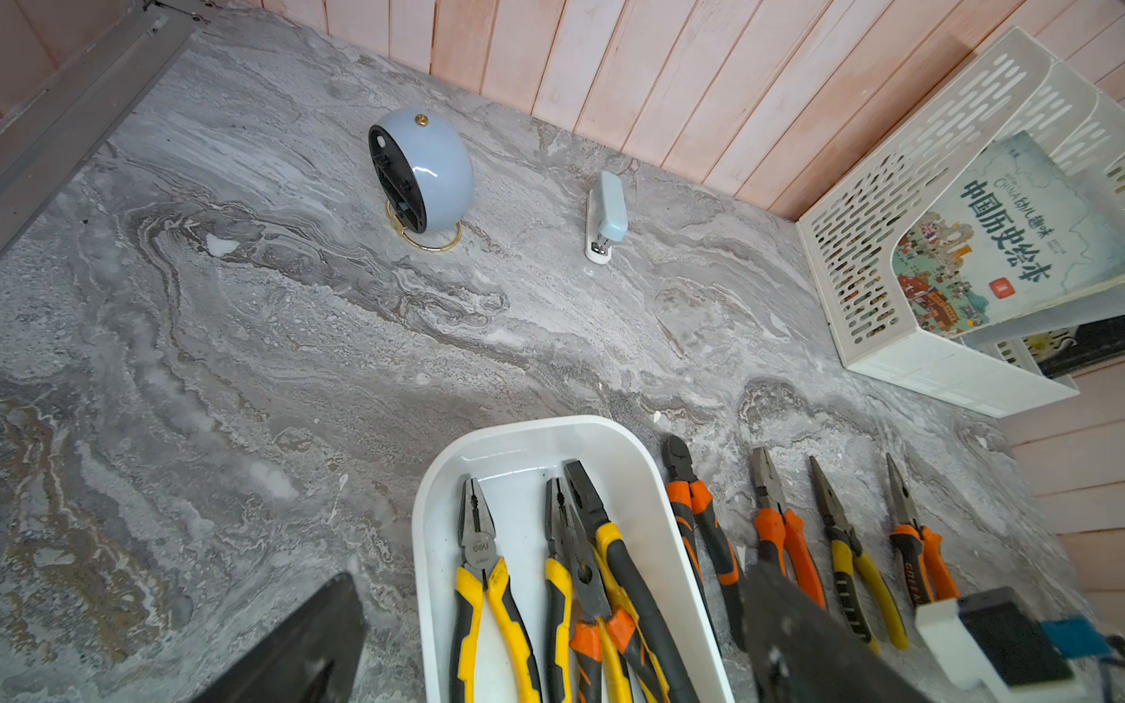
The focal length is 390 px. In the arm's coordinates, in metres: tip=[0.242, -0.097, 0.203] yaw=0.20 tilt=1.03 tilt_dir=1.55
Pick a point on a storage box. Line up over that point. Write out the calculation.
Storage box: at (522, 487)
Going straight down, the gripper lands at: (452, 595)
Gap right in the picture: about 0.044 m
Gap up in the picture: about 0.067 m
Picture right, in the arm's axes = (cos(yaw), sin(yaw)) = (cos(0.20), sin(0.20)) = (0.980, 0.199)
Picture up, in the arm's axes = (-sin(yaw), cos(yaw)) = (-0.199, 0.980)
Move = gap right * picture right + gap up * picture up = 0.044 * (0.980, 0.199) + 0.067 * (-0.199, 0.980) = (0.030, 0.074) m
Target = tip + move = (0.242, -0.097) + (0.030, 0.074) = (0.272, -0.023) m
Length of the move = sqrt(0.030^2 + 0.074^2) = 0.080 m
Lined up already (within 0.02 m)? 0.080 >= 0.02, so no
